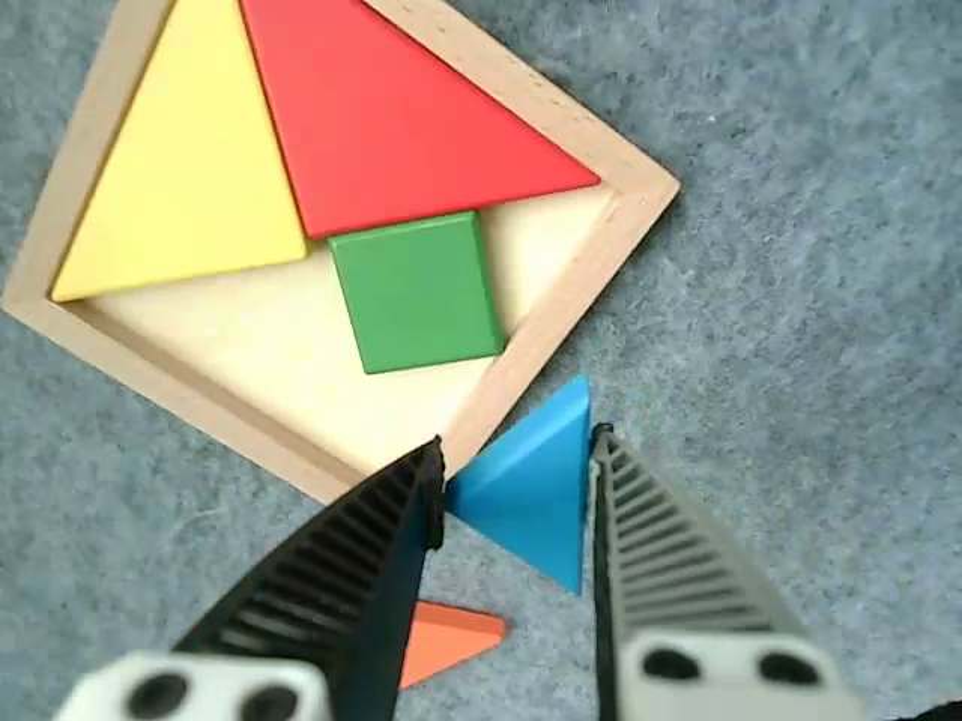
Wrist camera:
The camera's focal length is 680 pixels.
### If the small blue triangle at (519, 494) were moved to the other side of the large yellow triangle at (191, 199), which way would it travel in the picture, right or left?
Left.

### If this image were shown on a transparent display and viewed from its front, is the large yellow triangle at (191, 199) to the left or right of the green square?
Left.

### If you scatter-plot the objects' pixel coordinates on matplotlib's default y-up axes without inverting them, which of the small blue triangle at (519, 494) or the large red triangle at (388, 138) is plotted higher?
The small blue triangle.

